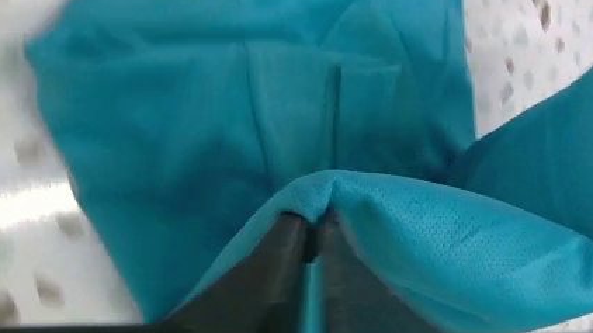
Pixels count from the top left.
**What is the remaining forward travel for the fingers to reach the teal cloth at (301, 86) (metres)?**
0.114 m.

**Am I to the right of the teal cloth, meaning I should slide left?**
Yes.

